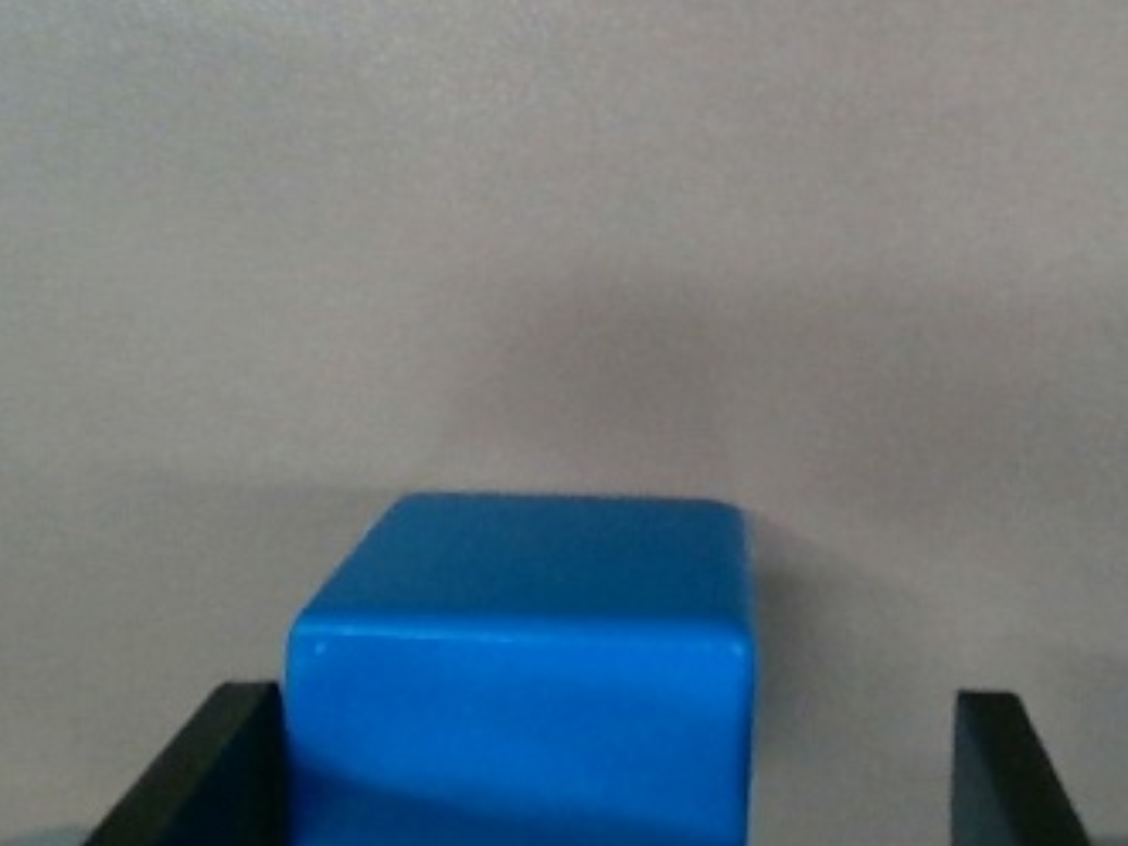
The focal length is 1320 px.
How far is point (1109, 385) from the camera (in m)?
0.180
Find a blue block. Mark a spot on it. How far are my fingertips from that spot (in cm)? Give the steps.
Where the fingertips would meet: at (632, 738), depth ≈ 16.4 cm
Blue block: at (518, 671), depth ≈ 13.6 cm
Ahead = object depth - fingertip depth = 13.6 - 16.4 = -2.8 cm
Right of the fingertips ≈ -1.0 cm
Down from the fingertips ≈ -1.7 cm
Straight-line distance = √(ahead² + right² + down²) = √((-2.8)² + (-1.0)² + (-1.7)²) = 3.4 cm
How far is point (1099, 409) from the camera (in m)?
0.180
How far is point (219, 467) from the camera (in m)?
0.180
